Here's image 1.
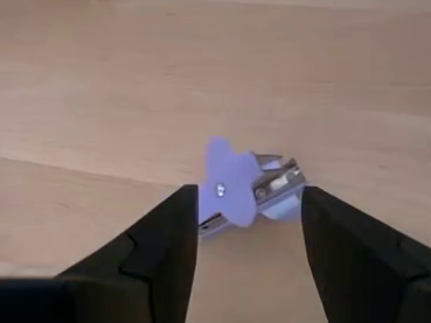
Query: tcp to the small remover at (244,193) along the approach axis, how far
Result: roughly 3.5 centimetres
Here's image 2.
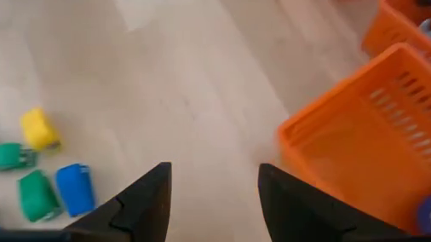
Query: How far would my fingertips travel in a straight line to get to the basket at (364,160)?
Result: roughly 16.8 centimetres
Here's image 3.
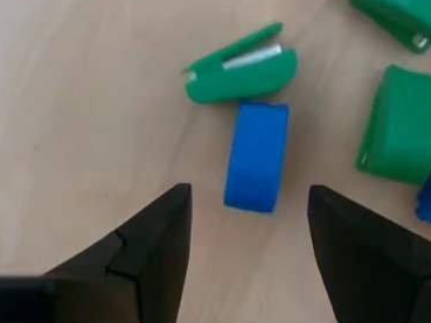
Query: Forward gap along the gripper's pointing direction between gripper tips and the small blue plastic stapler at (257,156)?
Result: roughly 2.0 centimetres
